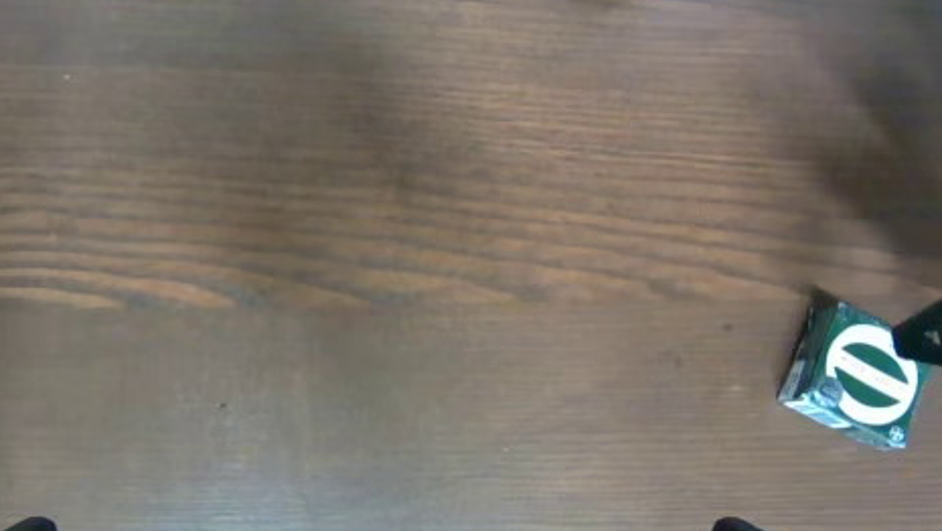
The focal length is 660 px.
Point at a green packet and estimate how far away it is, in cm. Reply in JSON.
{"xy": [853, 386], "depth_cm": 36.5}
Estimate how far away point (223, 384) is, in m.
0.362
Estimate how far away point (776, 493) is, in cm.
37.8
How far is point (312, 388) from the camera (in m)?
0.366
